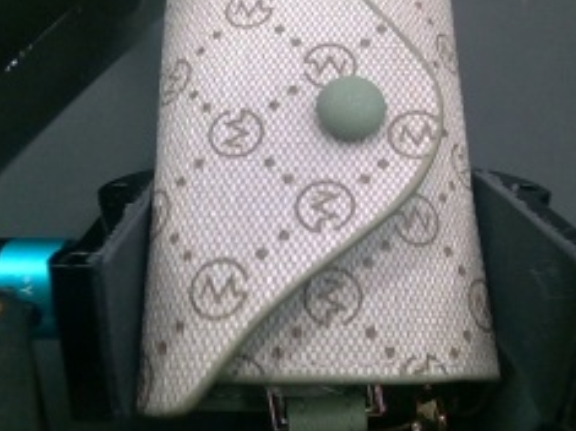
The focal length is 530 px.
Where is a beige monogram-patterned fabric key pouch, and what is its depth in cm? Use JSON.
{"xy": [317, 285], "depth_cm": 7.1}
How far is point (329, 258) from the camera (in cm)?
6.9
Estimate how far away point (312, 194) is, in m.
0.072
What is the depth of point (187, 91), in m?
0.082
